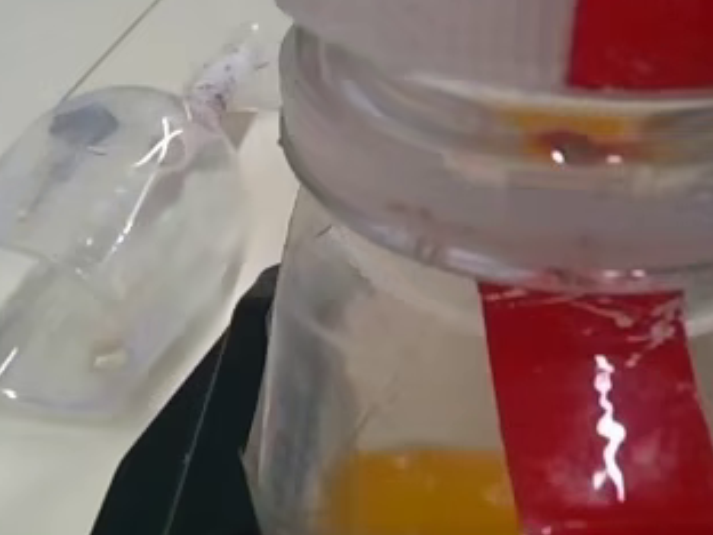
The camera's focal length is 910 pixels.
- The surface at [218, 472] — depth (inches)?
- 2.6 inches
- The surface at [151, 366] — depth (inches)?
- 10.5 inches
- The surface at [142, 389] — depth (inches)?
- 10.3 inches
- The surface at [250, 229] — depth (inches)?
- 12.4 inches
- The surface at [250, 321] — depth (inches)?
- 2.9 inches
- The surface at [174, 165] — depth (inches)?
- 10.4 inches
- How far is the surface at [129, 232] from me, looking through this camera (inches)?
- 9.8 inches
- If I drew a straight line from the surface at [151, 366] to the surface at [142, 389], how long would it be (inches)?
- 0.3 inches
